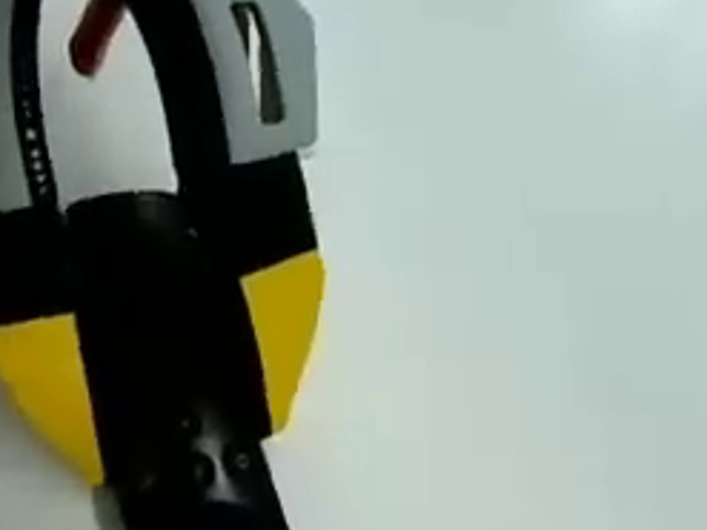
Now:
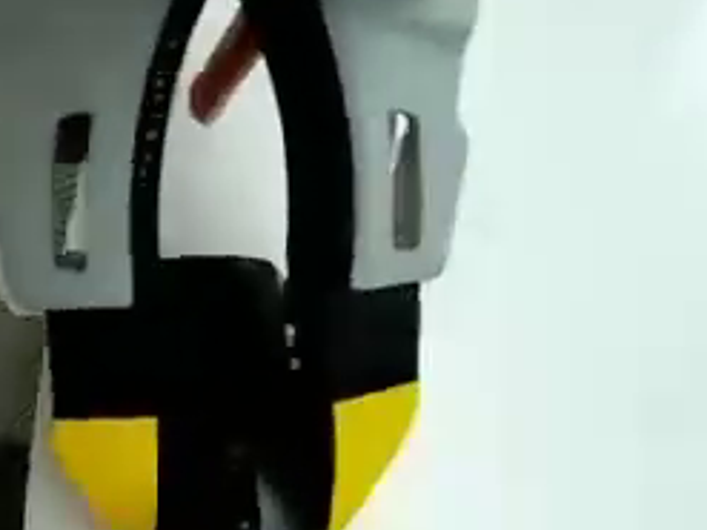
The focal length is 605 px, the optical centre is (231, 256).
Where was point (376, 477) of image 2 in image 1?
[302, 359]
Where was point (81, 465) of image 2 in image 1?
[9, 367]
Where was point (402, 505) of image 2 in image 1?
[340, 400]
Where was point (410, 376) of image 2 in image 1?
[310, 246]
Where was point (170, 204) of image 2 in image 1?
[70, 168]
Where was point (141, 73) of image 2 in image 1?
[7, 4]
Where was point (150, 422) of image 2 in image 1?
[68, 318]
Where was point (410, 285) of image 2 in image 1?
[287, 154]
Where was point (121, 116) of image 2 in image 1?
out of view
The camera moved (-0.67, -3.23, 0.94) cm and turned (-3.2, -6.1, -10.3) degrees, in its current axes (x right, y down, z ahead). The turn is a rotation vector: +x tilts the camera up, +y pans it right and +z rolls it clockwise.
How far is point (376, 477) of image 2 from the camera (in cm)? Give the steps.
Match in image 1: (302, 359)
Lens distortion: too large to triangulate
Depth ≈ 13.1 cm
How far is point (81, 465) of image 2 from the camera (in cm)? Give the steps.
Match in image 1: (9, 367)
Lens distortion: too large to triangulate
Depth ≈ 11.6 cm
